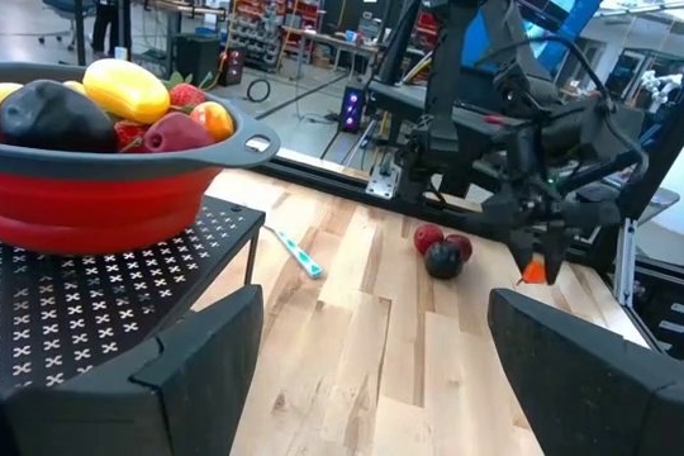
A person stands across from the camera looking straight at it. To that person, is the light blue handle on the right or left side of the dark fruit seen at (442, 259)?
right
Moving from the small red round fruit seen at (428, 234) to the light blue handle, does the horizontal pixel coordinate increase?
no
